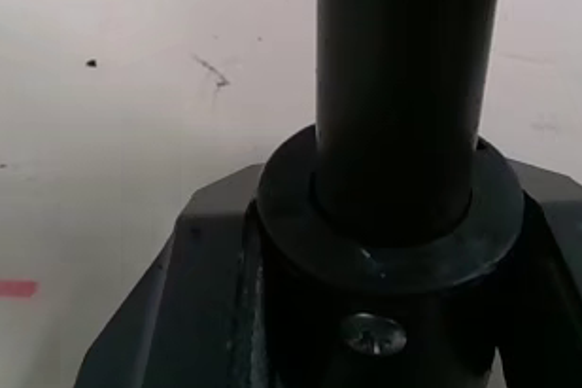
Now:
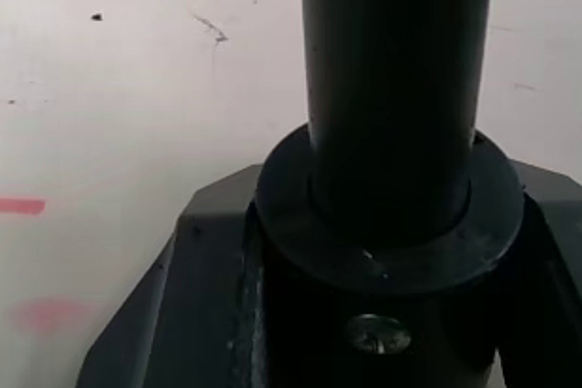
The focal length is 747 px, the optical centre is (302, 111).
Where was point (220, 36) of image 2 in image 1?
[221, 81]
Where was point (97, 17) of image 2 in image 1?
[92, 64]
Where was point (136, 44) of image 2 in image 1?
[134, 94]
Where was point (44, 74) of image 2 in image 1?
[36, 132]
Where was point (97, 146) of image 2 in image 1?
[91, 215]
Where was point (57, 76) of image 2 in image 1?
[50, 134]
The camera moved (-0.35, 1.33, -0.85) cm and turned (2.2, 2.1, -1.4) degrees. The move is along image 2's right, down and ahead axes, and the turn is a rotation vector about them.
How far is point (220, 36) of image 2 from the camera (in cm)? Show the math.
In image 1: (221, 81)
Lens distortion: small
With the camera's turn undone = (221, 81) rotated by (-2.2, -2.1, 1.4) degrees = (194, 107)
Shift in y = 107 - 36 = 71 px
Pixels from centre = 107 - 111 = -4 px
Depth = (focal length * move down - pixels from centre * move ahead) / shift = (747 * 1.33 - (-4) * (-0.85)) / 71 = (993.51 - 3.4) / 71 = 990.11 / 71 = 13.9 cm
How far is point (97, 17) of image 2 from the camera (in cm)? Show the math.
In image 1: (92, 64)
Lens distortion: small
With the camera's turn undone = (92, 64) rotated by (-2.2, -2.1, 1.4) degrees = (63, 87)
Shift in y = 87 - 17 = 70 px
Pixels from centre = 87 - 111 = -24 px
Depth = (focal length * move down - pixels from centre * move ahead) / shift = (747 * 1.33 - (-24) * (-0.85)) / 70 = (993.51 - 20.4) / 70 = 973.11 / 70 = 13.9 cm
